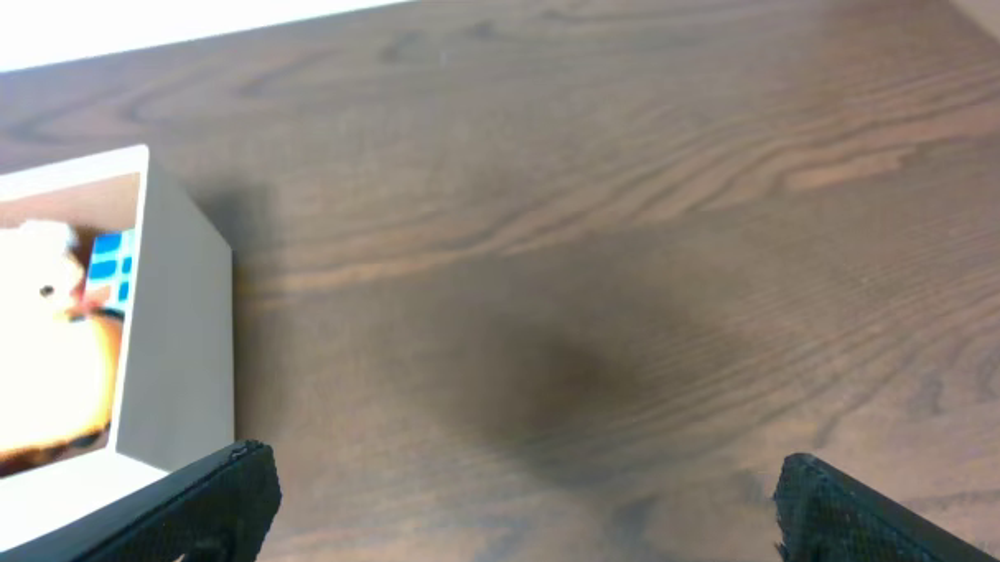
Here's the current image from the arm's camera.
Query: Left of the end effector or right of it, where's the box @ (107, 192)?
Result: left
Query: how far forward along the gripper's pointing direction is the box @ (107, 192) relative to the finger tips
Measure in m. Just the number.
Result: 0.242
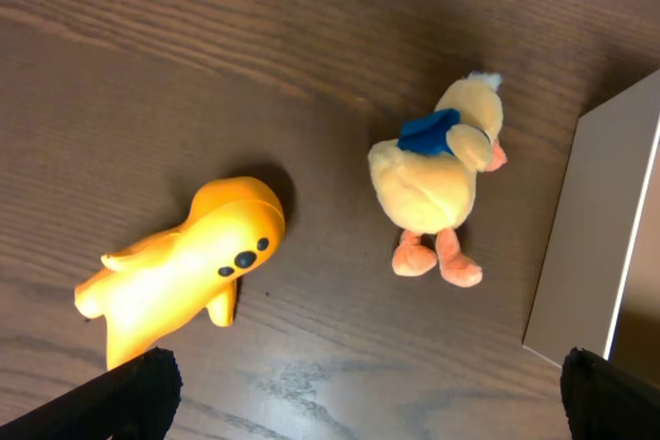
Query: Left of the end effector or right of it, where's the orange toy @ (170, 276)?
Result: left
Query: how far forward along the gripper's pointing direction is the orange toy @ (170, 276) relative to the finger tips
Measure in m. Just the number.
Result: 0.138
